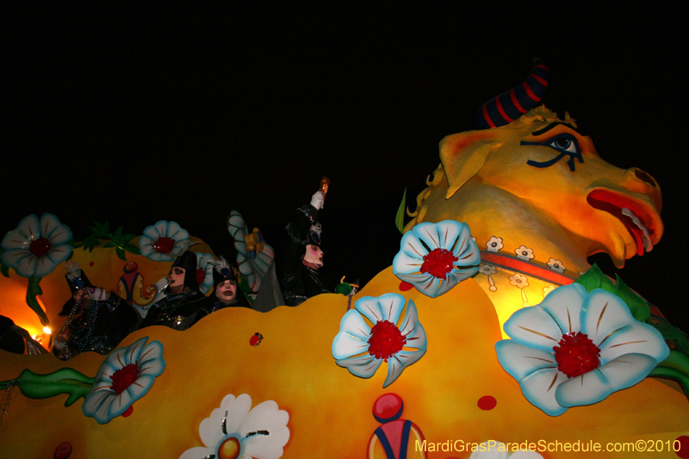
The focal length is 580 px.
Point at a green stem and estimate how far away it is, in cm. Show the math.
Position in the image: (53, 384)
Edges: (0, 383), (92, 385)
Apparent span = √((92 - 0)² + (385 - 383)²) = 92 px
Real span ≈ 72.8 cm
Distance from the camera = focal length × real span / apparent span = 580 × 72.8 / 92 = 459.0 cm
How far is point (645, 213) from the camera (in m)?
4.88
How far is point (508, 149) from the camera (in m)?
5.43
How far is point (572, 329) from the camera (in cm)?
341.5
